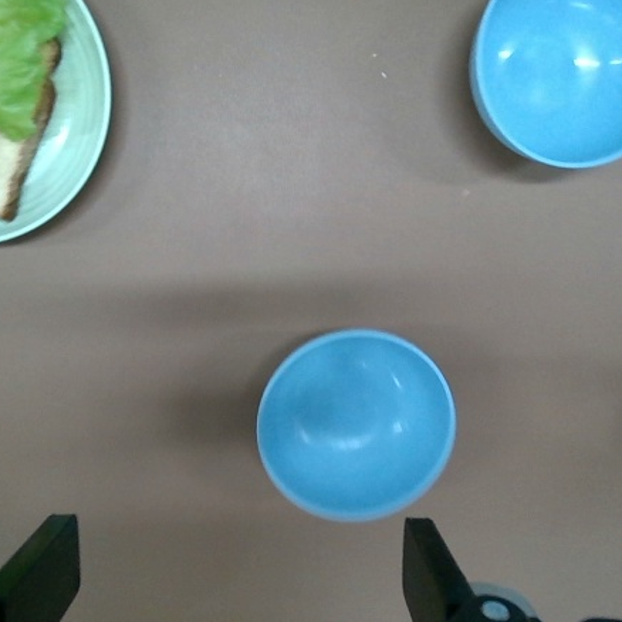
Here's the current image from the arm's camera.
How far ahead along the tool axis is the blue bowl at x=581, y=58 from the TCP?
About 9.0 inches.
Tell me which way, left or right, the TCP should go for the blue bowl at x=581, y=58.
Right.
